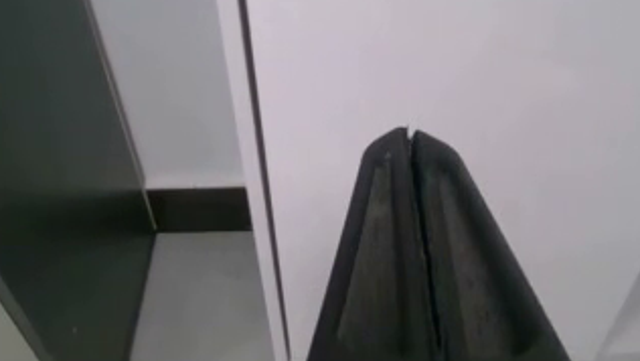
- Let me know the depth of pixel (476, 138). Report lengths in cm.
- It's about 35.8 centimetres away.
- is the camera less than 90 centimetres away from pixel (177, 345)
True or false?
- True.
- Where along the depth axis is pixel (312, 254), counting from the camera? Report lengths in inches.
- The camera is 16.9 inches from pixel (312, 254).
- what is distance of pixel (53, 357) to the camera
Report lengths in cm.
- Approximately 53.1 centimetres.
